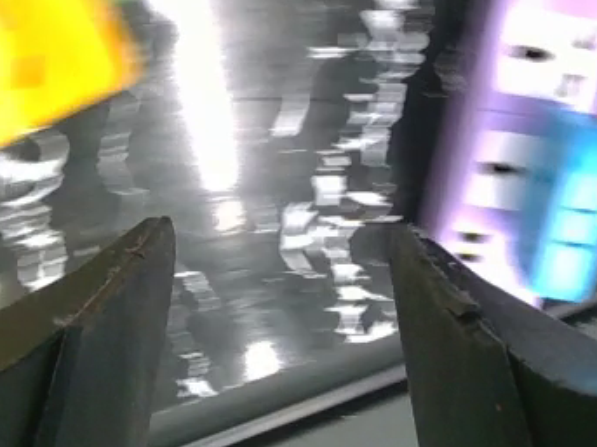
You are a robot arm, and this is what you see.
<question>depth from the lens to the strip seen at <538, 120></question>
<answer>0.276 metres</answer>
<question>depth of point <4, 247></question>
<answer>0.262 metres</answer>
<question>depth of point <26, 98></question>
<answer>0.154 metres</answer>
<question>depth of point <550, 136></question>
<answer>0.268 metres</answer>
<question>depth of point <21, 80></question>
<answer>0.152 metres</answer>
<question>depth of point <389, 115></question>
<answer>0.294 metres</answer>
